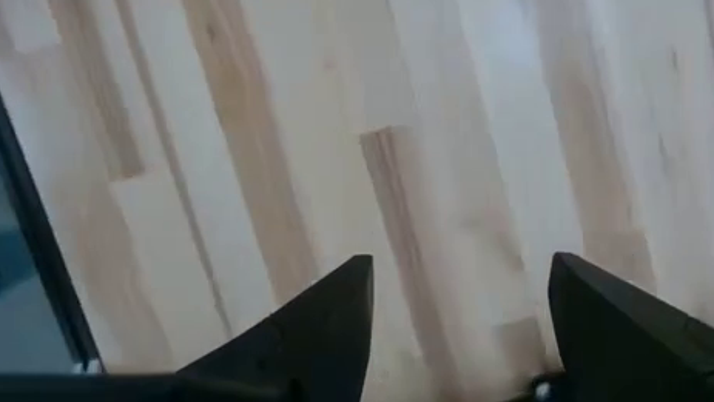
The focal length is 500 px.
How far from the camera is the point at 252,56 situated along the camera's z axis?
1.124ft

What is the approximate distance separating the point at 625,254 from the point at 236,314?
28.1 cm

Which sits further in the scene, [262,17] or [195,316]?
[195,316]

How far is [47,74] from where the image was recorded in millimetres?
363

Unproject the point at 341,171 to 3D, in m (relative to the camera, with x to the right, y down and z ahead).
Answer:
(-0.009, -0.020, 0.348)

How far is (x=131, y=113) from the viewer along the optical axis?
36.0cm

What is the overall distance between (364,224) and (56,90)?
0.229m

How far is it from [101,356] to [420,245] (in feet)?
0.823

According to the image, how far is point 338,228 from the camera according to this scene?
0.355 m

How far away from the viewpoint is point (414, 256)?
35.2 centimetres

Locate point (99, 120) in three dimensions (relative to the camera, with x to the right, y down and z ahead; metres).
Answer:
(-0.175, -0.055, 0.364)

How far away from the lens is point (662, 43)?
307mm

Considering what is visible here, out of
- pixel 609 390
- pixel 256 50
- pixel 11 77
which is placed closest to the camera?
pixel 609 390

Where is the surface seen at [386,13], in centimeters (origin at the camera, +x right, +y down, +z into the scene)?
(2.0, -12.4, 32.6)

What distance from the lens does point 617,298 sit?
77 mm

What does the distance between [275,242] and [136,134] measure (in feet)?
0.394

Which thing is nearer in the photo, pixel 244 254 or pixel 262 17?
pixel 262 17

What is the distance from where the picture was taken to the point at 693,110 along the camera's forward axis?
0.311 m

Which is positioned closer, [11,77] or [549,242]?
[549,242]

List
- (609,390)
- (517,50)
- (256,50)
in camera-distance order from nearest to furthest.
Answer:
(609,390)
(517,50)
(256,50)

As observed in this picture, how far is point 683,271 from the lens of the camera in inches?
12.99

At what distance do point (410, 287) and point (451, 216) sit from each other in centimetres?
5.9

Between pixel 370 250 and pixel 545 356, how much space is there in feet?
0.490
